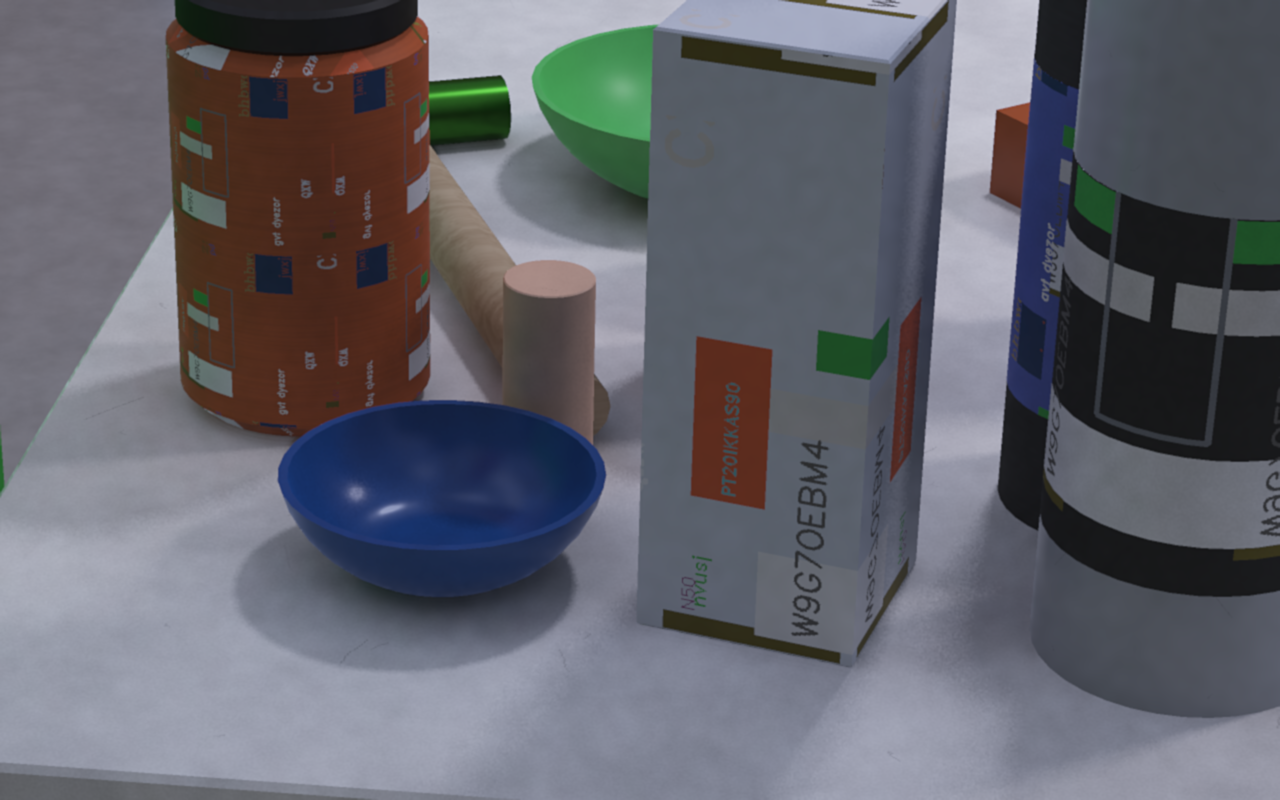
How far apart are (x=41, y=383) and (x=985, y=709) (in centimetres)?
210.4

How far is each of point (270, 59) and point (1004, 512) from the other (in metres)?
0.277

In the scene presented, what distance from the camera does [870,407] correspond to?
876 millimetres

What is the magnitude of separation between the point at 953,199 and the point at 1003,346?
0.461 ft

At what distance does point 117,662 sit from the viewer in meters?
0.904

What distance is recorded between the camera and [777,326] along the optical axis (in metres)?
0.873

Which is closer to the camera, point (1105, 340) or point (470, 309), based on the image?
point (1105, 340)

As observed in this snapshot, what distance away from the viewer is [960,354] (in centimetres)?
111.1

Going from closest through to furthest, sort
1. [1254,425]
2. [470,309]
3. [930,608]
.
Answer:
[1254,425] → [930,608] → [470,309]

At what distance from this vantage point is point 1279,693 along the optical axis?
0.896 m

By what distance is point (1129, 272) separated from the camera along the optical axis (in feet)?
2.770

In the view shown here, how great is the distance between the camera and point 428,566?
2.986ft

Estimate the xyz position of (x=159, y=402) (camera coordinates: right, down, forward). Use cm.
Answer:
(-16.5, 0.1, 106.0)

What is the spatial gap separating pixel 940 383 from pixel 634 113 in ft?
0.831

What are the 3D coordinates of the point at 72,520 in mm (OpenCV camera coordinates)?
(-180, 38, 982)

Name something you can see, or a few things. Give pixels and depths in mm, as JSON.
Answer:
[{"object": "box", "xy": [789, 315], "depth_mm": 870}, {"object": "cylinder", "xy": [550, 341], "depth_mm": 982}]

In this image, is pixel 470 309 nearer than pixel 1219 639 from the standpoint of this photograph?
No

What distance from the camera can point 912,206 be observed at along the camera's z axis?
882 mm
